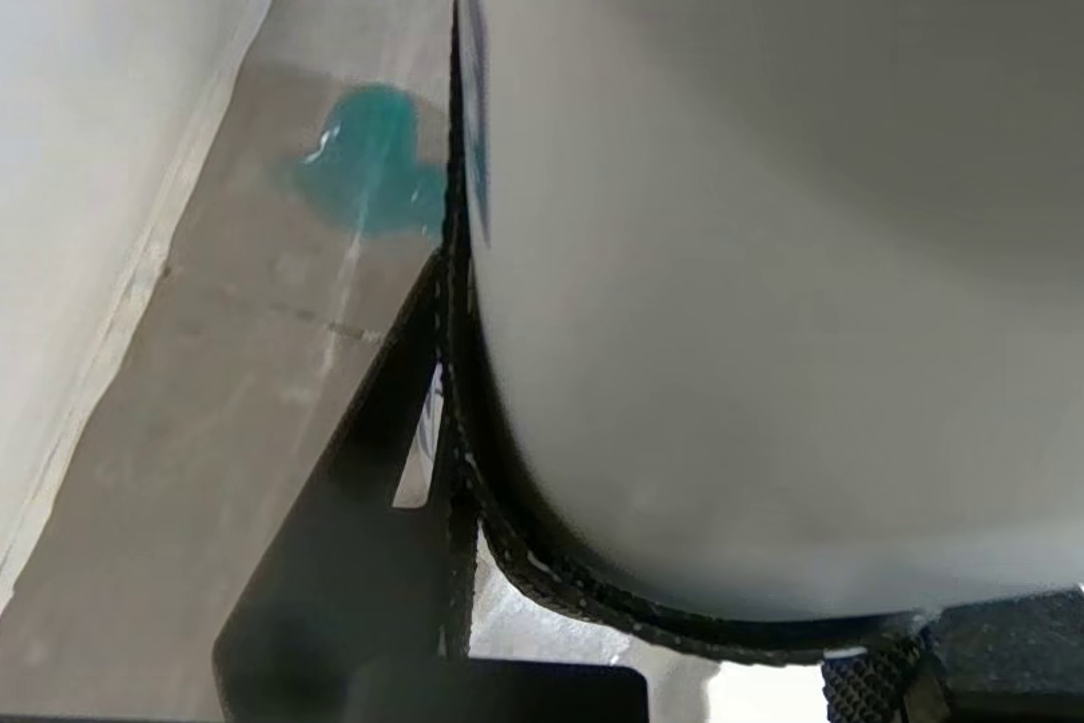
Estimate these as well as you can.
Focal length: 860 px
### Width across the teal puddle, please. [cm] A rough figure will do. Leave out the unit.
4

